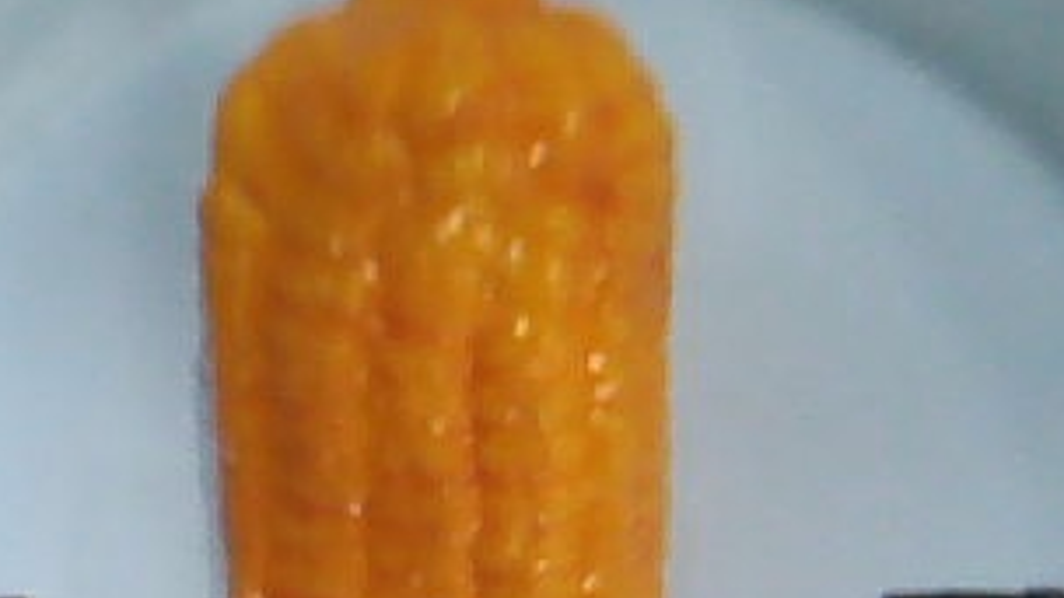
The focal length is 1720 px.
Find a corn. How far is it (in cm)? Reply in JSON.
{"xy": [439, 194], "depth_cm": 14.9}
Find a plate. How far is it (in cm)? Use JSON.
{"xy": [1006, 326], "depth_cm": 18.5}
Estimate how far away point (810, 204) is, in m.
0.19
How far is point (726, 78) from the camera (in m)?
0.19
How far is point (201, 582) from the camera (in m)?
0.19
